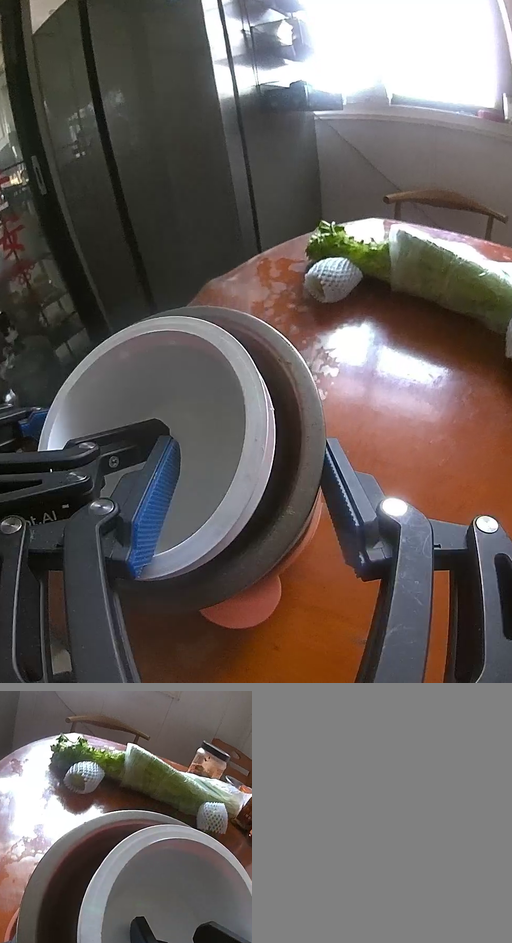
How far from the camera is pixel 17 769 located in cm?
37.6

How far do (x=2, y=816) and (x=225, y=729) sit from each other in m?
1.599

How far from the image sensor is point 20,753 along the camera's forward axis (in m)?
0.439

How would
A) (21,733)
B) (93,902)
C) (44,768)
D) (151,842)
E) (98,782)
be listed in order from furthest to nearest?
(21,733)
(44,768)
(98,782)
(151,842)
(93,902)

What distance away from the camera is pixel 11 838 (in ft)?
0.796

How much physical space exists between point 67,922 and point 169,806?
1.287 feet

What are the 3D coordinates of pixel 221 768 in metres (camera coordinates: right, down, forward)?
(0.282, -0.154, 0.615)

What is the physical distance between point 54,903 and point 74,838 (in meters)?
0.034

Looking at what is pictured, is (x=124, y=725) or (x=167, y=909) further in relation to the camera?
(x=124, y=725)

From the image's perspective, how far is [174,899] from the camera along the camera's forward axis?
12.6cm

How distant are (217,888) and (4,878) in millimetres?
194

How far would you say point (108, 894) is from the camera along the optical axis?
3.19 inches

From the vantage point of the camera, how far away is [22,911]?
0.266 ft

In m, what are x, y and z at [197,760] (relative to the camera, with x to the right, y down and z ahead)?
(0.213, -0.173, 0.633)

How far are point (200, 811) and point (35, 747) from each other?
1.272 ft

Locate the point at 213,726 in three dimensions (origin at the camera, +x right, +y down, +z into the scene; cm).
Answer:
(62.9, -65.3, 141.3)

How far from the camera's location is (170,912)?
125 mm

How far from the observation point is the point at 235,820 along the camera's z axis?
54.6 centimetres

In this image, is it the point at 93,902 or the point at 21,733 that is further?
the point at 21,733

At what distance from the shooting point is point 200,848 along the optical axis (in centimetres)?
11.8

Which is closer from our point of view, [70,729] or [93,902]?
[93,902]

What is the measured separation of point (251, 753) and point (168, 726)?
64.0 cm

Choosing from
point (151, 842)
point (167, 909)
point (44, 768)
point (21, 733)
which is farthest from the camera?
point (21, 733)
